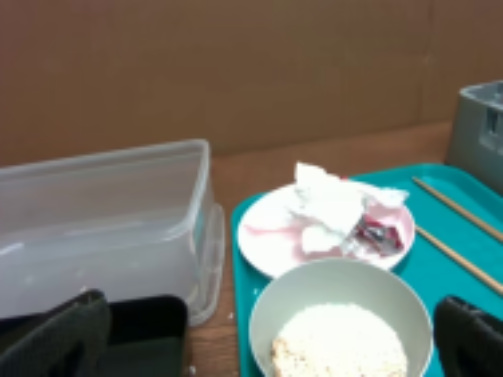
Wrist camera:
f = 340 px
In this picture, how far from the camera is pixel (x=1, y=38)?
It's roughly 517 mm from the lens.
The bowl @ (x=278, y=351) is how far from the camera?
I'd say 245 mm.
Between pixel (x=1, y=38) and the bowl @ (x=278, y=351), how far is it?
Approximately 579 mm.
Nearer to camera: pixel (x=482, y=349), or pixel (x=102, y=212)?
Looks like pixel (x=482, y=349).
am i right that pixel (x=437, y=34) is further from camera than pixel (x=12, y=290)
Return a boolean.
True
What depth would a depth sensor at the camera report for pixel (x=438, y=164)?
442 mm or so.
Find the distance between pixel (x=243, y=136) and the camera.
It's about 610 mm away.
